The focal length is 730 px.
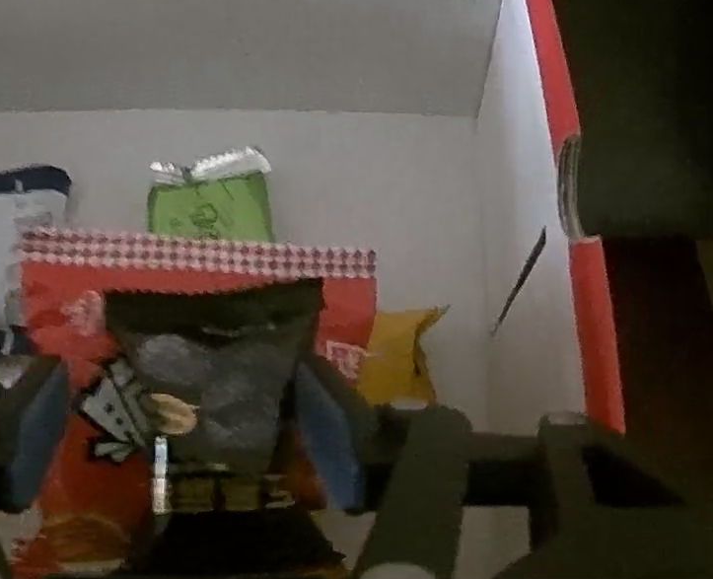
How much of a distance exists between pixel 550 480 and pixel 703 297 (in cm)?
112.0

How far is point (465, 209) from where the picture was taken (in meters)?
0.284

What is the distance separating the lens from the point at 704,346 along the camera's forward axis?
103.1 cm

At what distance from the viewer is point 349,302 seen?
0.205m

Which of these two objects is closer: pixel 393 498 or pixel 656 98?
pixel 393 498

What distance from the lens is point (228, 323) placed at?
0.565 ft

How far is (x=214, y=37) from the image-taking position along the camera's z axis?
0.861 feet

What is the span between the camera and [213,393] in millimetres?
165

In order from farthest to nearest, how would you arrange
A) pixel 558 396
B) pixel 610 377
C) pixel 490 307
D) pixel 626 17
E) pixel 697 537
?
pixel 626 17 > pixel 490 307 > pixel 558 396 > pixel 610 377 > pixel 697 537

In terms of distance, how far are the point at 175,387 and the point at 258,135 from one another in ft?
0.512

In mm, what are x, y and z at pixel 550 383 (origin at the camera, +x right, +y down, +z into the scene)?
(49, 24, 178)

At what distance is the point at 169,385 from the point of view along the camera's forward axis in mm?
166

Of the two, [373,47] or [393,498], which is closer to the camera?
[393,498]

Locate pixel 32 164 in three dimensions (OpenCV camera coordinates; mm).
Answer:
(-136, -52, 286)

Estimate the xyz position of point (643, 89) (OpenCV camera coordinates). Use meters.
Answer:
(0.321, -0.203, 0.737)

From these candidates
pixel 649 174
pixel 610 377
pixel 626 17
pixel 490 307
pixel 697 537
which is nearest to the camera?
pixel 697 537

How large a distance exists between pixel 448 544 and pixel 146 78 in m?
0.258

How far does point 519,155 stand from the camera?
220 millimetres

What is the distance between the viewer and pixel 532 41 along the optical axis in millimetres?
195

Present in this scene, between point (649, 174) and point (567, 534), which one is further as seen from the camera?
point (649, 174)

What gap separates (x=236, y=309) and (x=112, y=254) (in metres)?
0.047

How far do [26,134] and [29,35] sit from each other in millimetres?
51
